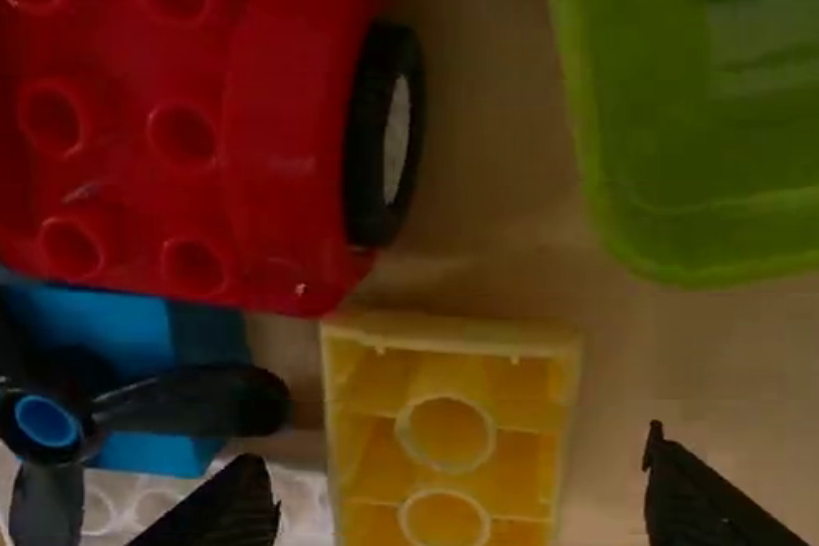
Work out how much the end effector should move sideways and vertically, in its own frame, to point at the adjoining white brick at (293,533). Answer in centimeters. The gripper should go 2.9 centimeters to the left and 2.2 centimeters down.
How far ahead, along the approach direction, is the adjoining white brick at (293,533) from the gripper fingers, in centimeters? About 0.9 centimeters along the axis.
